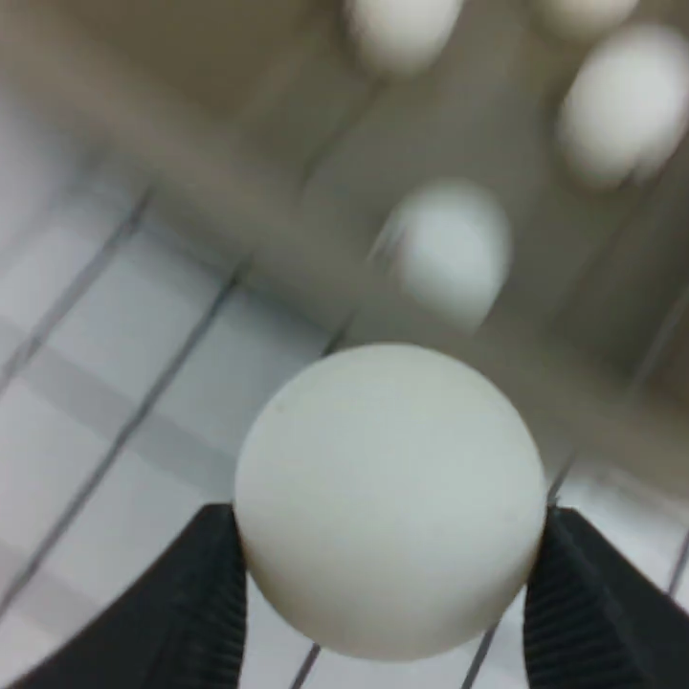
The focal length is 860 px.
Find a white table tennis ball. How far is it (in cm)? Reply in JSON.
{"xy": [388, 505], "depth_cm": 10.1}
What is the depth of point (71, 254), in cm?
26.1
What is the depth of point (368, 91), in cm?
28.4
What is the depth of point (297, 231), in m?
0.166
